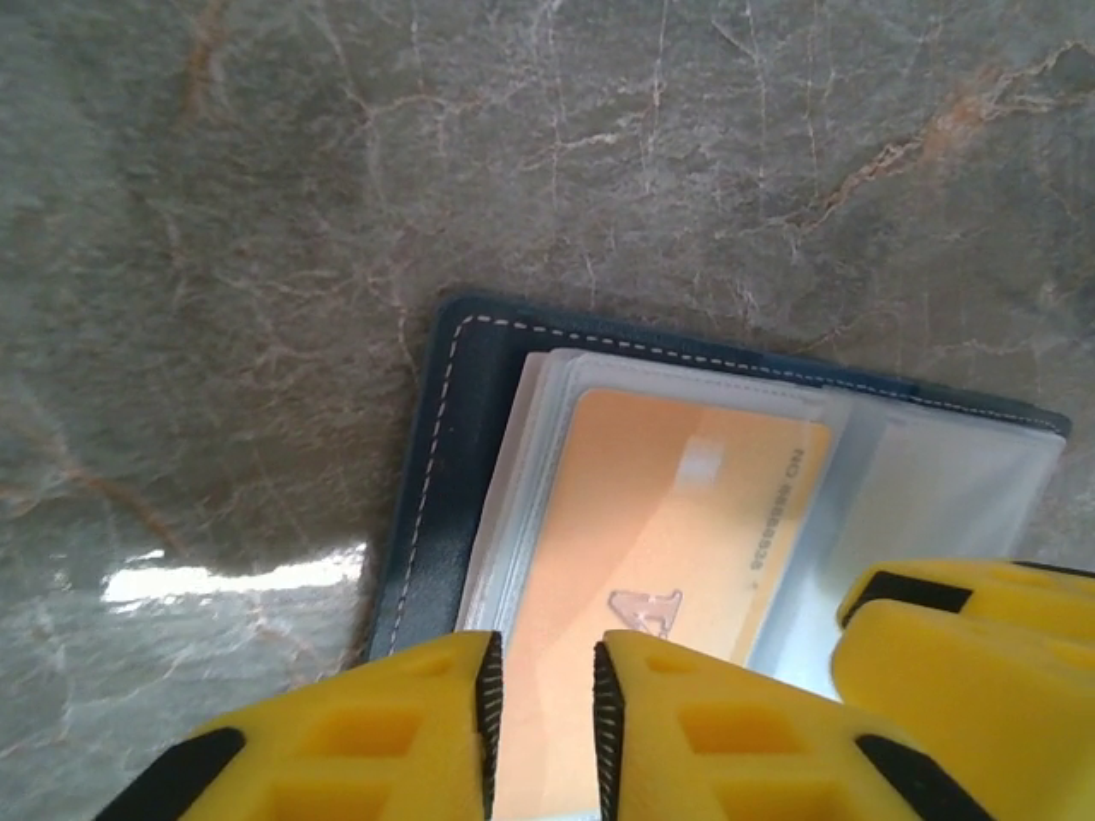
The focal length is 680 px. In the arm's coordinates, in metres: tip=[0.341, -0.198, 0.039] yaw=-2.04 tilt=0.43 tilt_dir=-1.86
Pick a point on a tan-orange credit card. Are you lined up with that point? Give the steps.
Tan-orange credit card: pixel (668, 513)
Spot straight below the gripper: (505, 594)
Offset right in the image: about 0.030 m
Offset up in the image: about 0.007 m
Image right, in the arm's axes = (cos(yaw), sin(yaw)) = (cos(-2.04), sin(-2.04)) = (-0.452, -0.892)
Image up, in the arm's axes = (-sin(yaw), cos(yaw)) = (0.892, -0.452)
Move = offset right * image right + offset up * image up = 0.030 * (-0.452, -0.892) + 0.007 * (0.892, -0.452) = (-0.007, -0.030) m
Goal = tip + move = (0.341, -0.198) + (-0.007, -0.030) = (0.334, -0.228) m
Length of the move = sqrt((-0.007)^2 + (-0.030)^2) = 0.031 m
Lined up (within 0.02 m)? 0.031 >= 0.02, so no
